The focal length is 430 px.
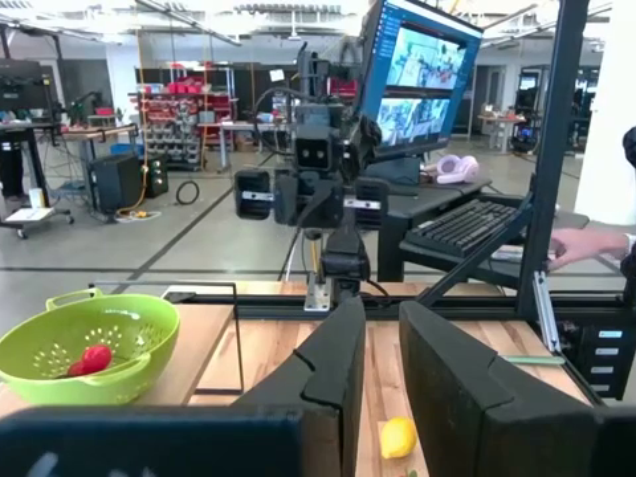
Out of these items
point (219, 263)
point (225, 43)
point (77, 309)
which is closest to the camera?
point (77, 309)

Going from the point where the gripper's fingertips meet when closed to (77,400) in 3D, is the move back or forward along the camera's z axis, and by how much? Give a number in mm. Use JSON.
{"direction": "forward", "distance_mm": 268}

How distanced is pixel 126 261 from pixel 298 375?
306.7 cm

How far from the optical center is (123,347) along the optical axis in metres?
0.49

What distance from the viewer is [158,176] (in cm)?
422.3

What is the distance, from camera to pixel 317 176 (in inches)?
18.64

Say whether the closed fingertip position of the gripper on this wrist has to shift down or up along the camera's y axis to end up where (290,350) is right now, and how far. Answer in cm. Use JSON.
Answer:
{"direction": "down", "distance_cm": 14.1}

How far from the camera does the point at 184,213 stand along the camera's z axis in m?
3.63

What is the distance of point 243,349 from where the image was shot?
24.47 inches

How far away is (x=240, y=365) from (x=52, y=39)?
5107 mm

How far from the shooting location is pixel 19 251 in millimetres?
3017

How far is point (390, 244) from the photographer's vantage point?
1.00m

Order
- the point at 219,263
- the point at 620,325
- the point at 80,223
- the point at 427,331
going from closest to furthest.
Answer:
the point at 427,331 → the point at 620,325 → the point at 219,263 → the point at 80,223

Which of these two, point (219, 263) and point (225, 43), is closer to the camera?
point (219, 263)

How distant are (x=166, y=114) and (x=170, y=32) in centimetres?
85.6

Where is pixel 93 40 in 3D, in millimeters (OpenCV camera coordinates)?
(-2286, -2020, 4497)

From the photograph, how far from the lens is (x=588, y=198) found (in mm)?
3244

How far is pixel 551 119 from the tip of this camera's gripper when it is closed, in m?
0.63

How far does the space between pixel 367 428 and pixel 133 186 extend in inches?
154.35

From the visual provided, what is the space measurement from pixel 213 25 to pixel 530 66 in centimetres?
319.5

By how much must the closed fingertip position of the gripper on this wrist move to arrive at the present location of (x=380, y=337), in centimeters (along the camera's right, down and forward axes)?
(7.8, 12.7, 52.7)

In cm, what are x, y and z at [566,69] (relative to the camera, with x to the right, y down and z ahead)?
(35.0, -23.8, 58.3)

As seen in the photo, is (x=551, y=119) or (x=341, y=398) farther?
(x=551, y=119)

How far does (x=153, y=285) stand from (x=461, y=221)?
6.630 ft

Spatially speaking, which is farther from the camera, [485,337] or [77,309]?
[485,337]

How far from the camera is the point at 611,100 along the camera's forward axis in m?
2.99

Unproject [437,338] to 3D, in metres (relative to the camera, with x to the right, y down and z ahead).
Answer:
(0.023, 0.019, 0.081)
